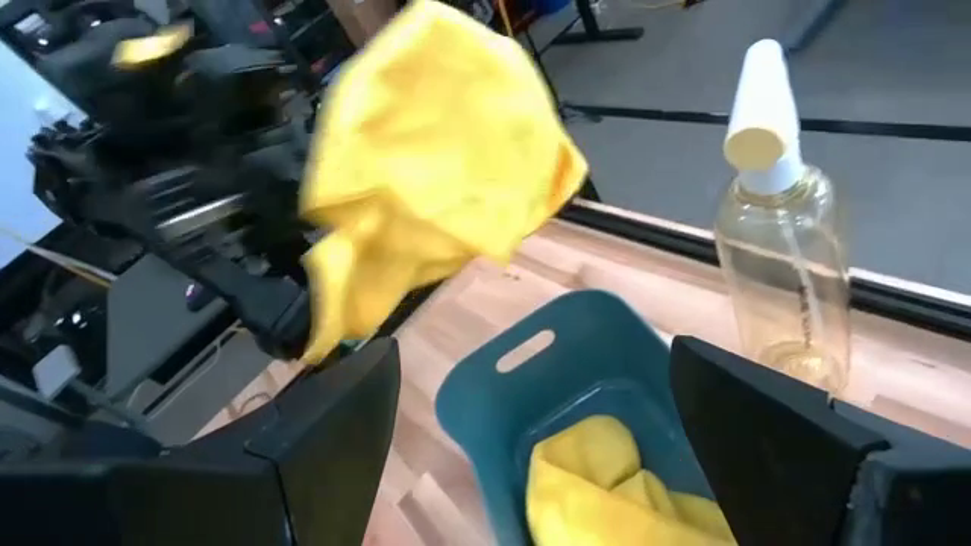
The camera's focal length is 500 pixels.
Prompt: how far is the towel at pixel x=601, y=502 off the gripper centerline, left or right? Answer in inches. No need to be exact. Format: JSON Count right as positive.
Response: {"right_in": 3}

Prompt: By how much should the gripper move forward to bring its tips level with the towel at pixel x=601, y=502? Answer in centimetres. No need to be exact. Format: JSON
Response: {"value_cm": 19}

